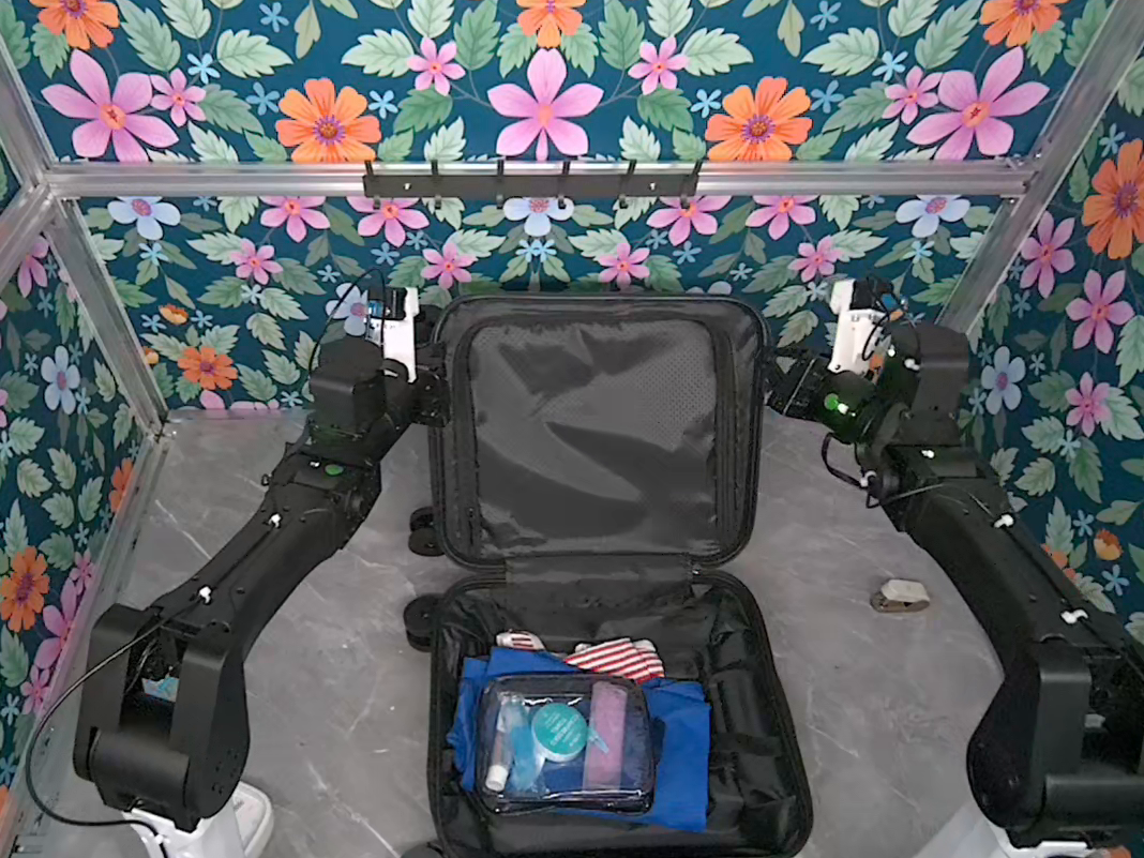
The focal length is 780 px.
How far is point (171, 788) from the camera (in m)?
0.487
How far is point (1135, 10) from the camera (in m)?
0.787
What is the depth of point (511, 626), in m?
0.961
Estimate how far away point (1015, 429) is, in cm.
101.0
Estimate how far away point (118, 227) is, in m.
1.007
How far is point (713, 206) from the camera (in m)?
0.995
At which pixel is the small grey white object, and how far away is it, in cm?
(888, 597), 99.0 cm
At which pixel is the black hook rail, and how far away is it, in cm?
(433, 183), 93.1 cm
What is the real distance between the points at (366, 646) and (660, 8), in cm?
78.5
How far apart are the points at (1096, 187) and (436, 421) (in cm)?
78.8
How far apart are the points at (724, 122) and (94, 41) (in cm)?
69.9
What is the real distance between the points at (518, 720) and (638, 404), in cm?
37.8
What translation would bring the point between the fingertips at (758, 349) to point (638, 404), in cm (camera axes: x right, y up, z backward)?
-12.1, -5.4, -4.9
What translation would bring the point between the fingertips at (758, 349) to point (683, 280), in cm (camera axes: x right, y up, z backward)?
-2.3, 13.7, -23.5
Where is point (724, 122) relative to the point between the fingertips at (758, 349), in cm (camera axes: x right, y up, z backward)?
-1.9, 27.4, -6.1
